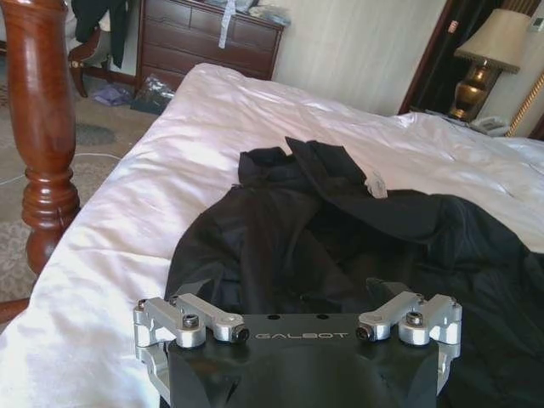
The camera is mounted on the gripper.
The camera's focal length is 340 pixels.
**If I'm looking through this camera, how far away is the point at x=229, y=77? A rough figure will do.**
1.46m.

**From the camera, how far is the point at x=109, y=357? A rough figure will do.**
0.26m.

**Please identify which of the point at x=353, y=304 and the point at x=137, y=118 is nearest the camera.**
The point at x=353, y=304.

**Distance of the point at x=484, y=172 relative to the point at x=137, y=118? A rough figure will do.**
2.31m.

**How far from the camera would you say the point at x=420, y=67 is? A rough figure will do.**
3.50m.

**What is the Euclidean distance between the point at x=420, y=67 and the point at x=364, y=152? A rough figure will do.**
3.11m.

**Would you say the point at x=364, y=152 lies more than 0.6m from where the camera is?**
Yep.

